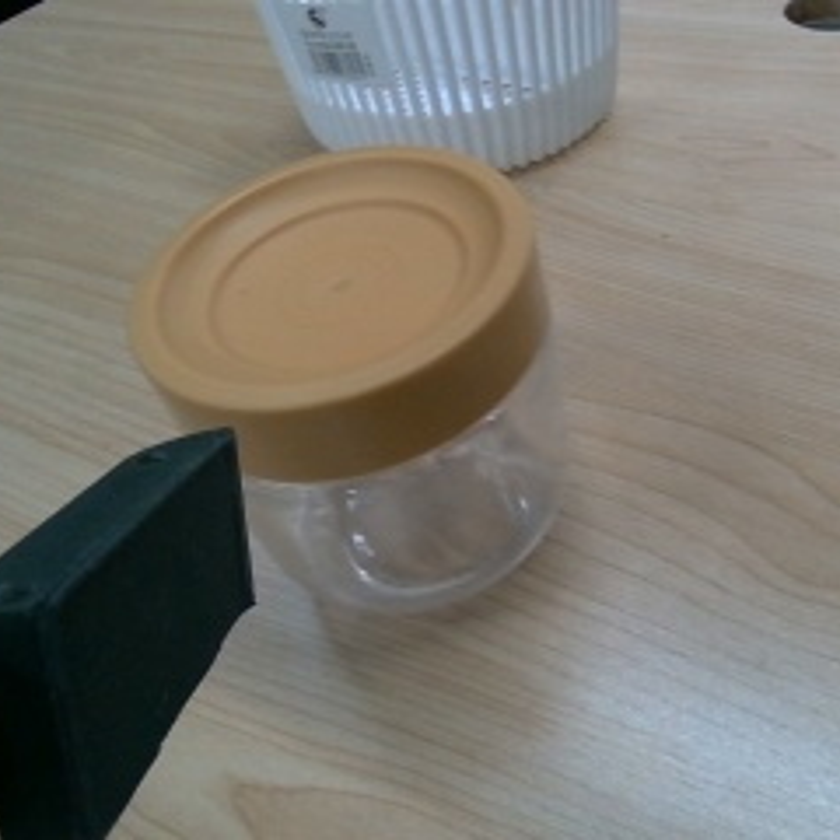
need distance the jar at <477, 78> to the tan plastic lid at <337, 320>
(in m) 0.177m
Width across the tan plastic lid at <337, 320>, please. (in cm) Looks like 7.2cm.
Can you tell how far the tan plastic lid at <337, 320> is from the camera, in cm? It's about 14.4cm away.
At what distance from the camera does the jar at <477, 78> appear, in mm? I'd estimate 282mm.
